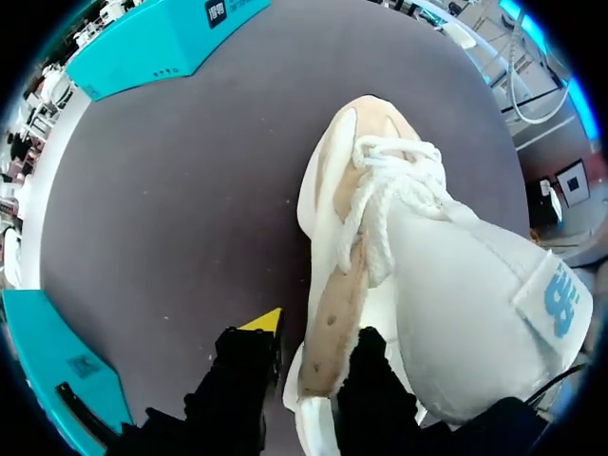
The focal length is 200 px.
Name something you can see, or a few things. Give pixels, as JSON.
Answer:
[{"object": "white sneaker", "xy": [427, 256]}]

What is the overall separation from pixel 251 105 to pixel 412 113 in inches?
7.78

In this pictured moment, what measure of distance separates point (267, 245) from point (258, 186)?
0.168 ft

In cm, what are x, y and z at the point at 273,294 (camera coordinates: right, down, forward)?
(-2.3, 5.0, 15.7)

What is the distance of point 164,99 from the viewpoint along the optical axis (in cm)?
17.5

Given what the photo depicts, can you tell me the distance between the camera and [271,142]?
174 millimetres

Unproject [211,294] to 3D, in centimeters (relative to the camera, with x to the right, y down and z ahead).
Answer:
(-7.6, 5.2, 15.2)

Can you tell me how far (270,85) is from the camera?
185mm

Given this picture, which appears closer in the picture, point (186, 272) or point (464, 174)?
point (186, 272)

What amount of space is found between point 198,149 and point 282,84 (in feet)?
0.40

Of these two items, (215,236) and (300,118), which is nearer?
(215,236)

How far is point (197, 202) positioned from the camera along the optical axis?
0.531 feet

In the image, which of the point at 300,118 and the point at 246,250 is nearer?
the point at 246,250

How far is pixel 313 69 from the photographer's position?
19.4 cm

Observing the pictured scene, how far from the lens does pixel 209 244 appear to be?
158mm

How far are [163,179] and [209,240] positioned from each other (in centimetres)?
8.5

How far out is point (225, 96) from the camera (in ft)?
0.59

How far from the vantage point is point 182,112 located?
173mm
